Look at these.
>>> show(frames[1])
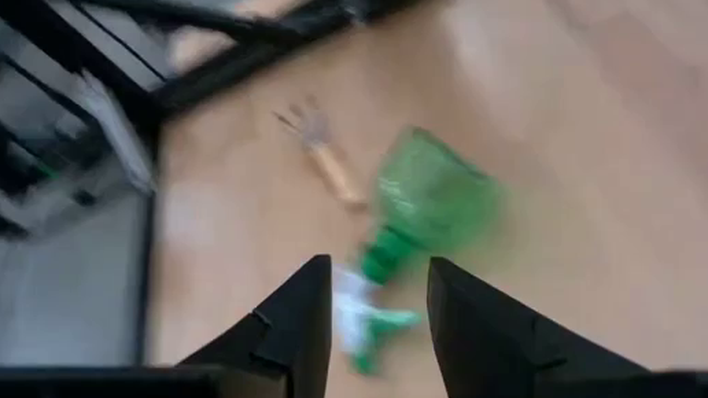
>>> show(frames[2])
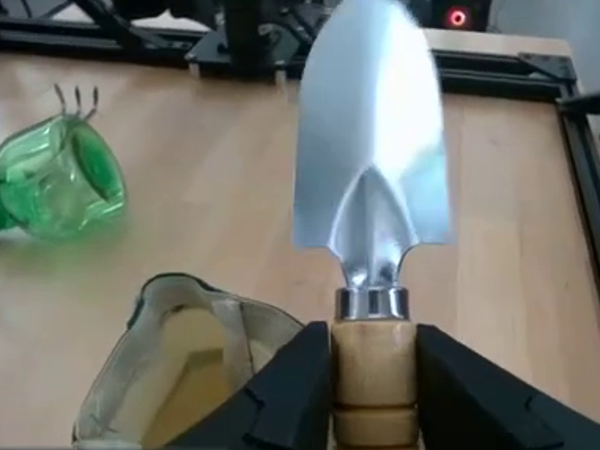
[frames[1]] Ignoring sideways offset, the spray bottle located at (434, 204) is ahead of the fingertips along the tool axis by nineteen centimetres.
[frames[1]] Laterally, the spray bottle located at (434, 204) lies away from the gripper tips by five centimetres to the right.
